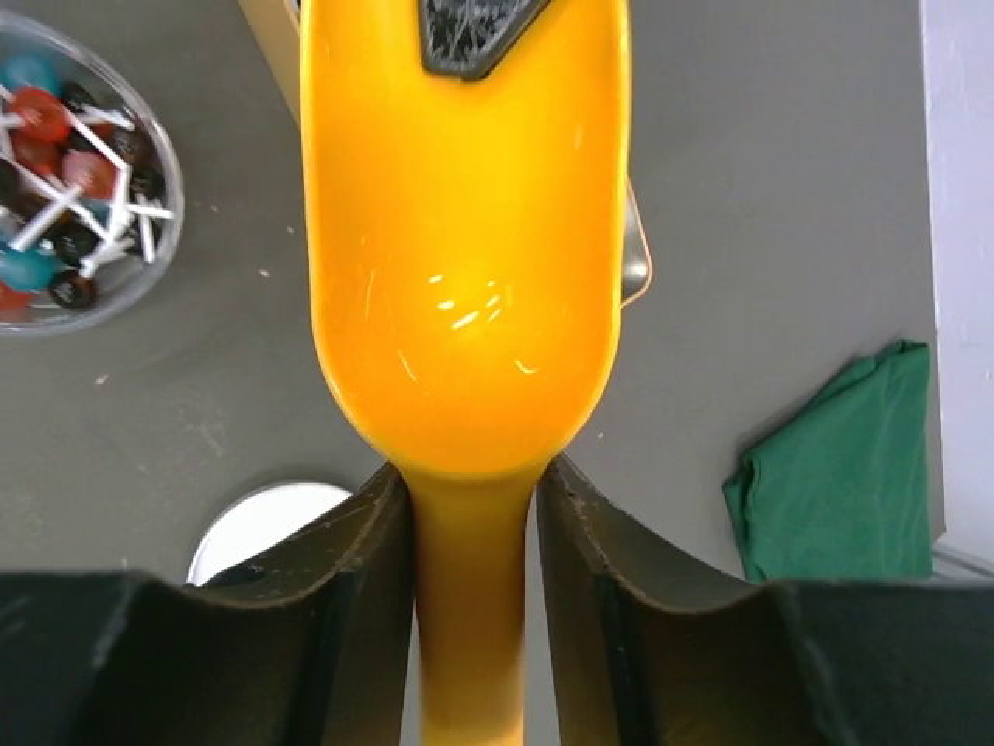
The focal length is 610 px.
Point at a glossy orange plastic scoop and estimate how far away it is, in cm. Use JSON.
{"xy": [468, 198], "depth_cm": 11.2}
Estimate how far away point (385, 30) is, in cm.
10.3
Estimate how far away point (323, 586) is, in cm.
6.7
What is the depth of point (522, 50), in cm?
10.8
